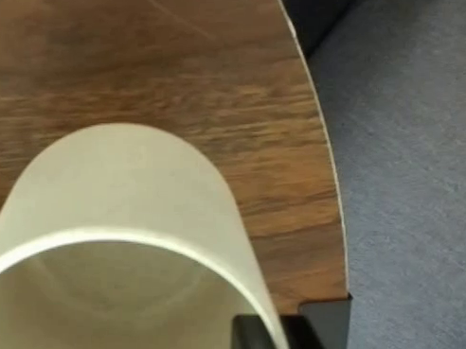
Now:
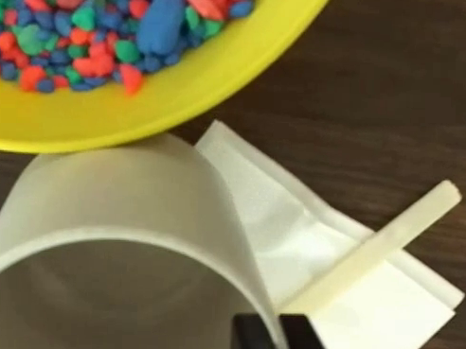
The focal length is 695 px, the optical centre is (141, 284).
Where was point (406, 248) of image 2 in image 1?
out of view
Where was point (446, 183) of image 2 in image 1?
out of view
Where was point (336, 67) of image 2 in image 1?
out of view
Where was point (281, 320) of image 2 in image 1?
on the gripper
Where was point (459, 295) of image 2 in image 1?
out of view
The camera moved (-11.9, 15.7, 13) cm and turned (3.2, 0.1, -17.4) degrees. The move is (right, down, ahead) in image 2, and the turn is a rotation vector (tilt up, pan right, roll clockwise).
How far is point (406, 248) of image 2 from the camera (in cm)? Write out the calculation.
Same point in image 1: out of view, so can't triangulate
Estimated depth: about 26.8 cm
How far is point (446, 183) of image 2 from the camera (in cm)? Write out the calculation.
Same point in image 1: out of view, so can't triangulate
Estimated depth: about 25.5 cm
